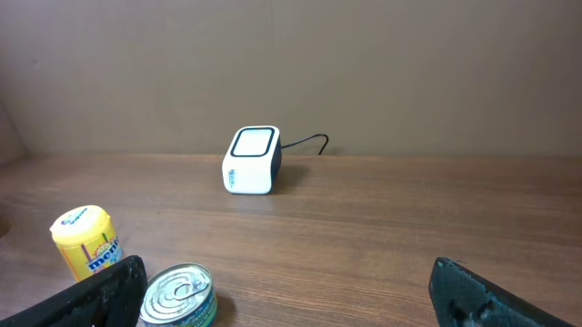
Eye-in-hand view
How far away is the can at (85,240) from the hand's fingertips? Give it in centimeters. Answer: 31.8 centimetres
